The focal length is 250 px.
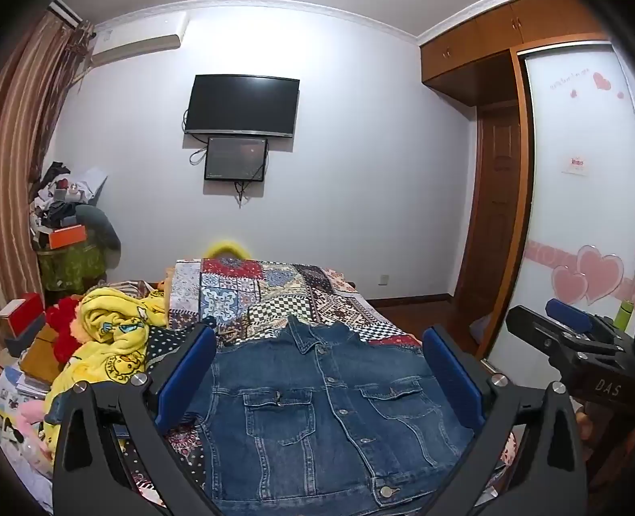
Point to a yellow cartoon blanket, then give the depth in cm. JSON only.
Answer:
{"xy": [114, 342], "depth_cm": 42.8}

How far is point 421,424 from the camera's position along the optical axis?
0.302 metres

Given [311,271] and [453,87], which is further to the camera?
[453,87]

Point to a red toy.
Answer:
(65,332)

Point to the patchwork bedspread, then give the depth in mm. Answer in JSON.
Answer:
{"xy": [278, 290], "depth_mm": 843}

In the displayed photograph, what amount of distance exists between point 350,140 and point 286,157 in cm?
47.1

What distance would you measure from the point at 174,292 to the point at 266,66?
152.8 cm

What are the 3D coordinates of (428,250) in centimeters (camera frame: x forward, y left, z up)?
(208.2, -100.6, 6.6)

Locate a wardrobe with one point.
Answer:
[579,178]

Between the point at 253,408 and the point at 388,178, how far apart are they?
177.2 centimetres

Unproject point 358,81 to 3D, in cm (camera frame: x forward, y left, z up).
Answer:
(147.6, -29.7, 130.2)

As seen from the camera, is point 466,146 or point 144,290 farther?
point 466,146

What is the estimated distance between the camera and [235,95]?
49.12 inches

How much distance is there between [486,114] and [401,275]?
70.58 inches

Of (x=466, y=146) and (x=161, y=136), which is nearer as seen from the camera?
(x=161, y=136)

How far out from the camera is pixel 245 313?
728 millimetres

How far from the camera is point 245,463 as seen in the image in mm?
234

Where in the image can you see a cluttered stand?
(69,247)

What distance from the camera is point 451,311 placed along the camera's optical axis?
6.750 feet

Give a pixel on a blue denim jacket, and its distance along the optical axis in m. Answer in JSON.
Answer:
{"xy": [323, 404], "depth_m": 0.384}

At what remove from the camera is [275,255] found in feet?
5.601

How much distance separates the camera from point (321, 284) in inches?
37.90

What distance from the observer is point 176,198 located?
54.96 inches
